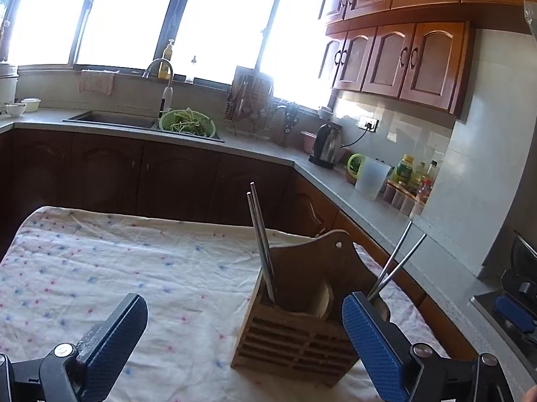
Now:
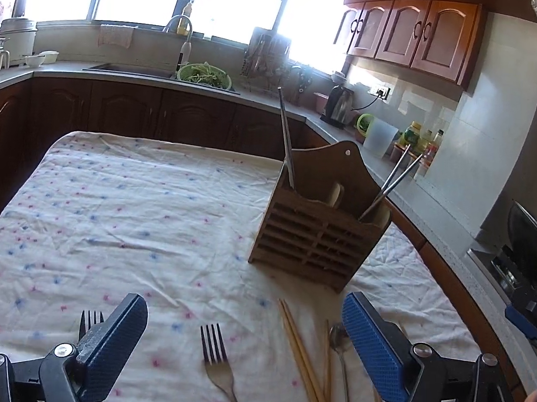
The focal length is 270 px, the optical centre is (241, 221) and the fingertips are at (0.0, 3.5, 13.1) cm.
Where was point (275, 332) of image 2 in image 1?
out of view
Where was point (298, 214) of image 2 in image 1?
[281, 327]
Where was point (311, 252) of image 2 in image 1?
[298, 358]
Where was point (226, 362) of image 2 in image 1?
out of view
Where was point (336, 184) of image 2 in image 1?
[325, 284]
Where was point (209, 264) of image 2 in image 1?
[187, 375]
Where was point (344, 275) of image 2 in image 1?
[336, 373]
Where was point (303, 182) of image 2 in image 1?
[286, 282]
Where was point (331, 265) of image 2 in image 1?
[321, 367]
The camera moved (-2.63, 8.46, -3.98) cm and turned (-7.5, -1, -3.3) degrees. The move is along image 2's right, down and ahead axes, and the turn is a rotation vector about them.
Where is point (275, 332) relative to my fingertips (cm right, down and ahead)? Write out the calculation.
Same point in image 1: out of view, so can't triangulate
Depth by eye ≈ 27.6 cm
Right of the camera ≈ 3.7 cm
Down from the camera ≈ 12.2 cm
From the fingertips = (right, down, depth) - fingertips = (3.7, 12.2, 27.6) - (0.0, 3.5, 13.1) = (3.7, 8.7, 14.5) cm
Between the fingers? no
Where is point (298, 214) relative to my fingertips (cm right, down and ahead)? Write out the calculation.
Same point in image 1: (281, 327)
Lens distortion: too large to triangulate
Depth by eye ≈ 31.0 cm
Right of the camera = (x - centre x) × depth / focal length = (298 - 241) × 31.0 / 270 = 6.5 cm
Down from the camera = (y - centre y) × depth / focal length = (214 - 221) × 31.0 / 270 = -0.8 cm
From the fingertips = (right, down, depth) - fingertips = (6.5, -0.8, 31.0) - (0.0, 3.5, 13.1) = (6.5, -4.3, 17.9) cm
Between the fingers? no
